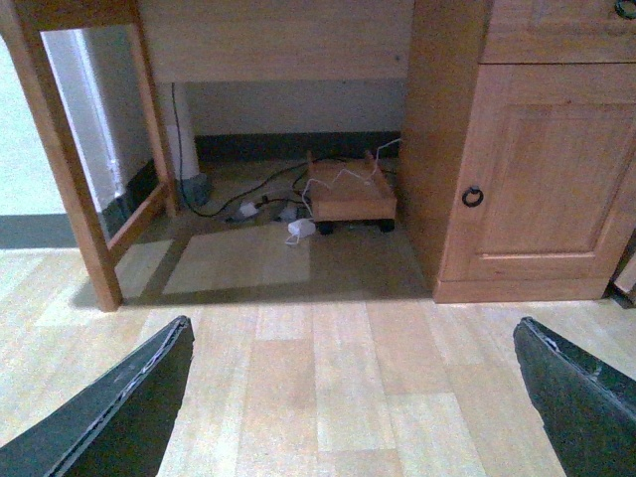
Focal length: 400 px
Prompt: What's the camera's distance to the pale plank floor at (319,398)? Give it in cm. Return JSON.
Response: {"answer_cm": 72.1}

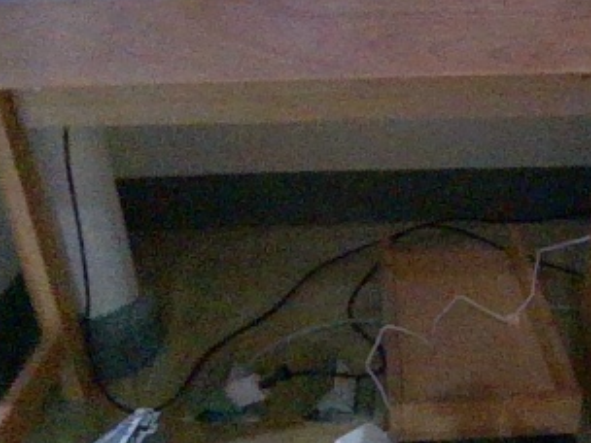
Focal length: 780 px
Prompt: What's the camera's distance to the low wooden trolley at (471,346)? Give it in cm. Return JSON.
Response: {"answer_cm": 112.6}

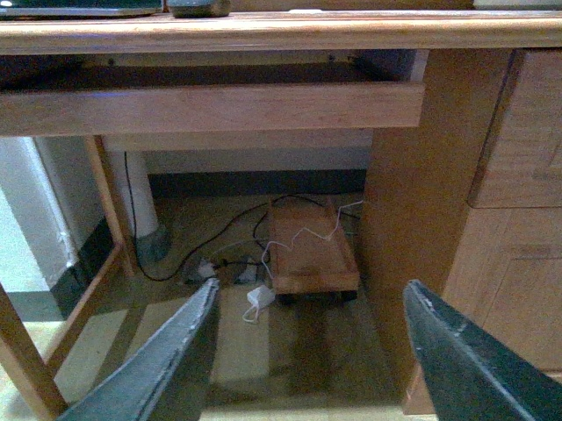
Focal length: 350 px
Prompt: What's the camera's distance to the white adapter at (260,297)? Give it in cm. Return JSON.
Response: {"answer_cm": 104.0}

